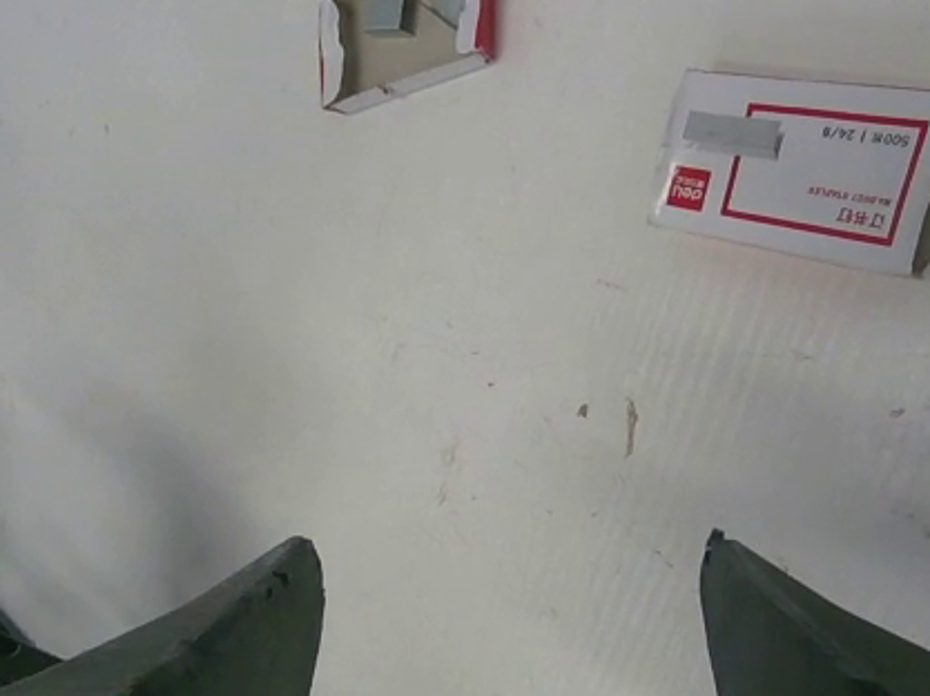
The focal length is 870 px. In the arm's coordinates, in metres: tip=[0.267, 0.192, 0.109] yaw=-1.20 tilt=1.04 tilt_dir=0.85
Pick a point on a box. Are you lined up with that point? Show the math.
Box: pixel (837, 172)
Going straight down, the gripper lands at: (737, 520)
Offset right in the image ≈ 0.029 m
Offset up in the image ≈ 0.081 m
Image right, in the arm's axes = (cos(yaw), sin(yaw)) = (cos(-1.20), sin(-1.20)) = (0.362, -0.932)
Image up, in the arm's axes = (-sin(yaw), cos(yaw)) = (0.932, 0.362)
Move = offset right × image right + offset up × image up = 0.029 × (0.362, -0.932) + 0.081 × (0.932, 0.362) = (0.086, 0.002) m
Goal = tip + move = (0.267, 0.192) + (0.086, 0.002) = (0.353, 0.194) m
Distance to move = √(0.086² + 0.002²) = 0.086 m
Lined up (within 0.02 m)? 0.086 ≥ 0.02, so no
